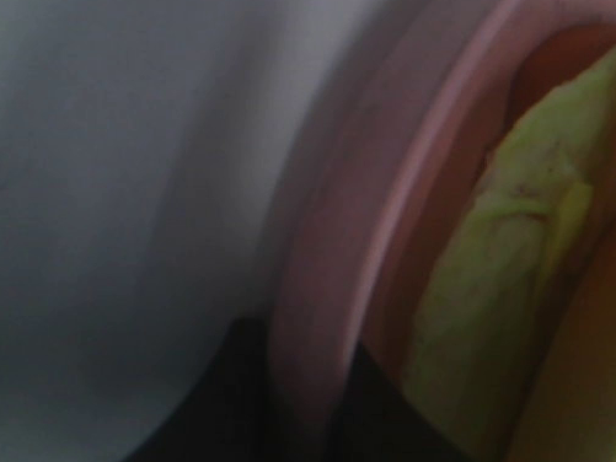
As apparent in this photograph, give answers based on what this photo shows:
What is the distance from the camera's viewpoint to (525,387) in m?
0.125

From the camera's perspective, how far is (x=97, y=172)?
0.325ft

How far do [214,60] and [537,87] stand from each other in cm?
6.4

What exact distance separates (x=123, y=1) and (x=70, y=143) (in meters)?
0.024

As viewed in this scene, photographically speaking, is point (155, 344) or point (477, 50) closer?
point (477, 50)

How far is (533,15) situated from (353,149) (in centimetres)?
6.0

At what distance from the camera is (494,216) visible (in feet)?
0.402

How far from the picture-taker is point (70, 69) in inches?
3.64

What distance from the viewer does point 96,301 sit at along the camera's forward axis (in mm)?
104

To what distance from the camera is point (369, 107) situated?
9.3cm

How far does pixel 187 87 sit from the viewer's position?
10.4 cm

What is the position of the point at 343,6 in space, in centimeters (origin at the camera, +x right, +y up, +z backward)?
(0.7, 4.4, -11.9)

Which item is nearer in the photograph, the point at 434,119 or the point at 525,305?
the point at 434,119

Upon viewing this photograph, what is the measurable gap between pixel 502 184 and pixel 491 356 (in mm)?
34

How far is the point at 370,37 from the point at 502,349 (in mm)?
68

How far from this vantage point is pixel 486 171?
12.1cm

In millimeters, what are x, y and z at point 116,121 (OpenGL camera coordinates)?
(-31, 18, -99)

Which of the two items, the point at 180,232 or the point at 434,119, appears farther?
the point at 180,232

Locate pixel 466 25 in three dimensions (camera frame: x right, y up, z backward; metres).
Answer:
(0.022, 0.029, -0.087)

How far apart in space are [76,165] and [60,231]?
11 millimetres

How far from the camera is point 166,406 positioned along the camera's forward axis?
118mm
